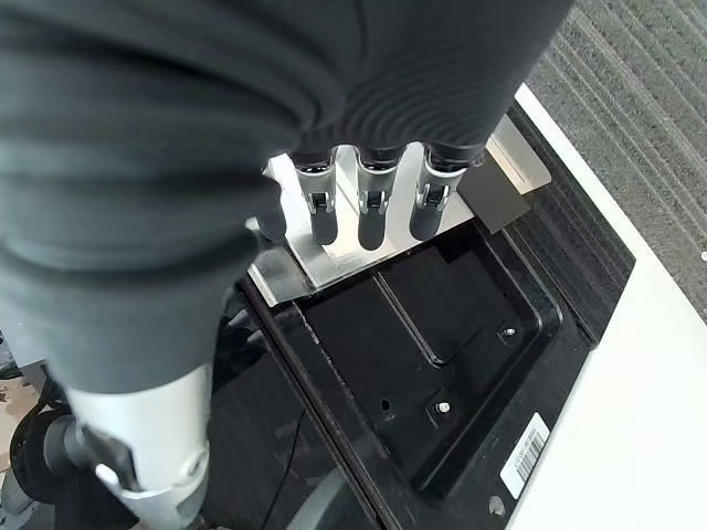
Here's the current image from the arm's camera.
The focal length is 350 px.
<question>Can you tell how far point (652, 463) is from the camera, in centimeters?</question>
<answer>28.2 centimeters.</answer>
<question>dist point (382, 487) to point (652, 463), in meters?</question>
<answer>0.269 meters.</answer>
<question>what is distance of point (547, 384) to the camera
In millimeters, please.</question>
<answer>248 millimeters.</answer>
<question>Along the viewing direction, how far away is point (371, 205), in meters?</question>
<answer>0.163 meters.</answer>
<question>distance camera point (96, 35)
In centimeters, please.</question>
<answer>3.6 centimeters.</answer>
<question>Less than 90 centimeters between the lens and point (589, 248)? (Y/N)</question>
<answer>Y.</answer>
